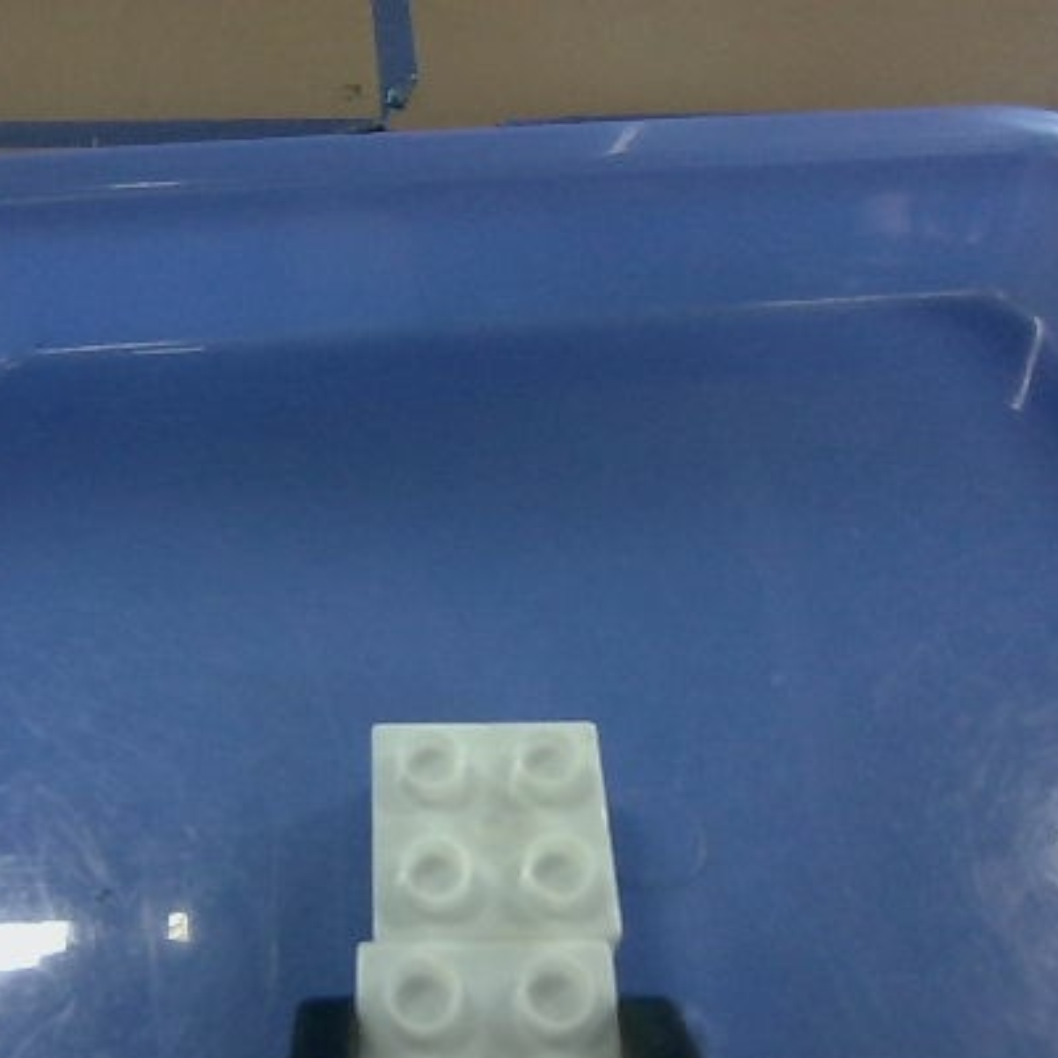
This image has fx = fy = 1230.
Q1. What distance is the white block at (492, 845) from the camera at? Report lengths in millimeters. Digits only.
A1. 165

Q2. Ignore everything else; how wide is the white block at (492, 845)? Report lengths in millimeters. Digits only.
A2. 32

